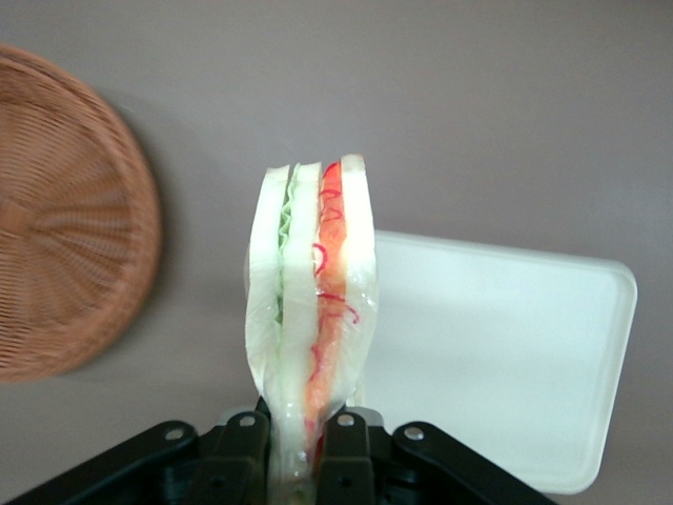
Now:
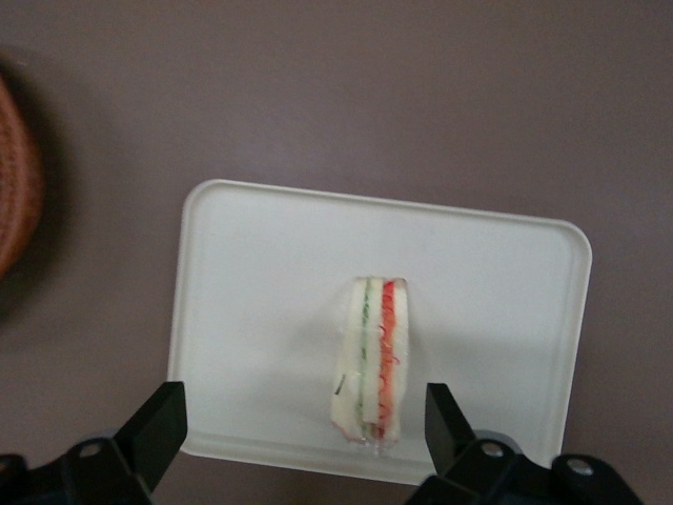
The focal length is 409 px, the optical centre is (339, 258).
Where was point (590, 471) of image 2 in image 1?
on the gripper
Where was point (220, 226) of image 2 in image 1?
hidden
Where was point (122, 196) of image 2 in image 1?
[229, 236]
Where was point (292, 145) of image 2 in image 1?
[388, 193]
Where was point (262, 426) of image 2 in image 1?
hidden
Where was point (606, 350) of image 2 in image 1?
[639, 368]
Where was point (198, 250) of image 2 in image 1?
hidden
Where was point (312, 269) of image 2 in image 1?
[403, 303]
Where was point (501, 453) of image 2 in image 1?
on the gripper
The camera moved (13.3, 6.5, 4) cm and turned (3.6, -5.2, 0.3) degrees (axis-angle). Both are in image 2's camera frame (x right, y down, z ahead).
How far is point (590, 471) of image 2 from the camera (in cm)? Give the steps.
Match in image 1: it moves with the camera, so can't triangulate
Depth by eye ≈ 9.2 cm
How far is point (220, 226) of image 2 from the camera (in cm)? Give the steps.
Match in image 1: hidden, so can't triangulate
Depth by eye ≈ 38.6 cm
